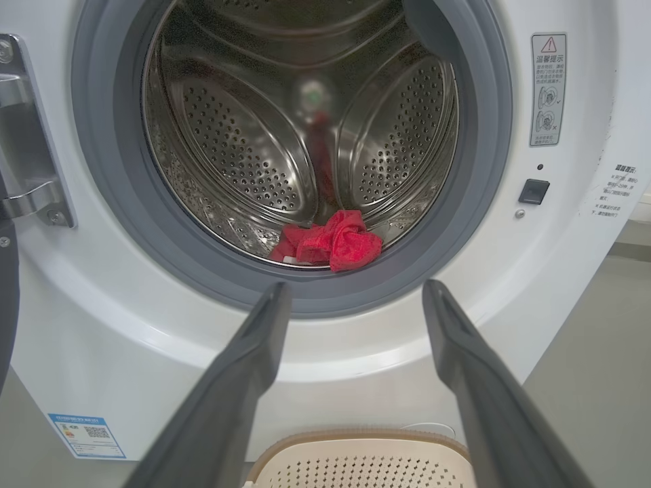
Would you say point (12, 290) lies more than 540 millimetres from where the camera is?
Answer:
no
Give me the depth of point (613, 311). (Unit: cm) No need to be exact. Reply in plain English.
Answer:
Along the camera's viewing axis, point (613, 311) is 93 centimetres out.
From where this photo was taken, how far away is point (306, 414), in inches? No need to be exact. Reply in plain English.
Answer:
The camera is separated from point (306, 414) by 17 inches.
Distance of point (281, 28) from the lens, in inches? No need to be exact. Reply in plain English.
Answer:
The camera sees point (281, 28) at a depth of 21 inches.
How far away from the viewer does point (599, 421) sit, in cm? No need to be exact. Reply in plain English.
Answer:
The camera is separated from point (599, 421) by 60 centimetres.
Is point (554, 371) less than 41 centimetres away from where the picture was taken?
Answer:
no
